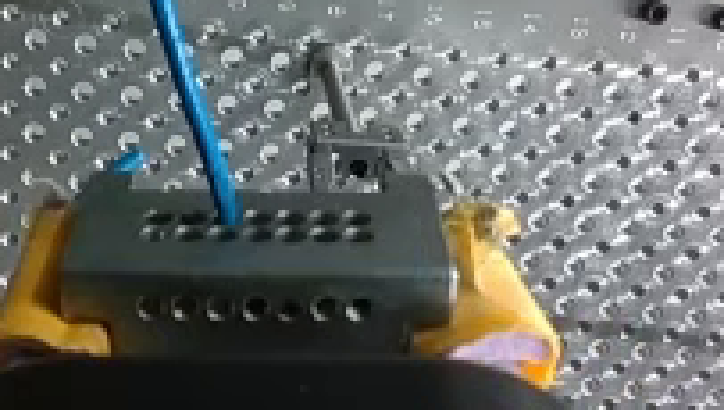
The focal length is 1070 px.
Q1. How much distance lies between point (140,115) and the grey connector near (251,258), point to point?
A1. 33.2 cm

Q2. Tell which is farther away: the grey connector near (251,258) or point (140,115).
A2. Point (140,115)

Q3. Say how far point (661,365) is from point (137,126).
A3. 26.4 cm

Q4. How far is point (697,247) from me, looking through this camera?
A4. 49.0 cm

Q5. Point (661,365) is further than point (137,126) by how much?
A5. 7.2 cm

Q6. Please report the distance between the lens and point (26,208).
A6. 45.0 cm

